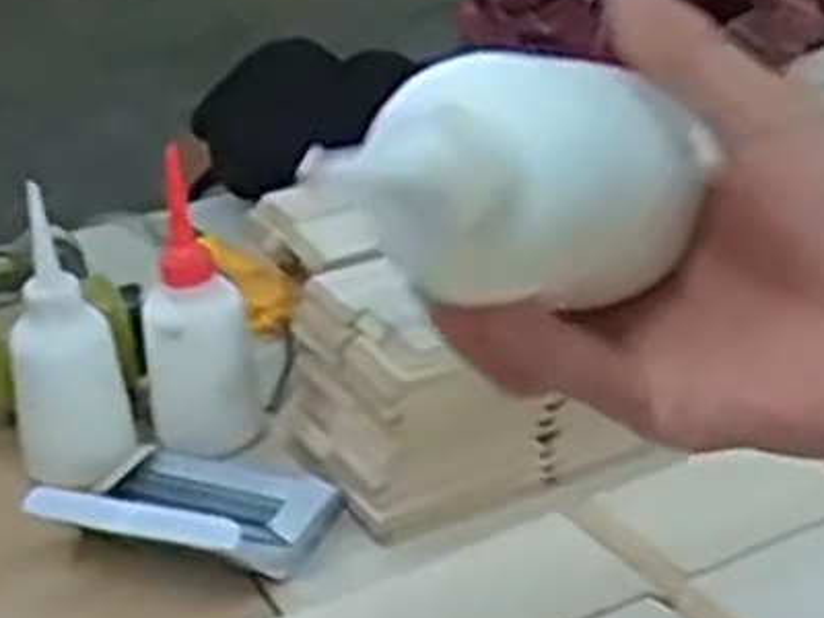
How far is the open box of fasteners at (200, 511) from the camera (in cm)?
76.2
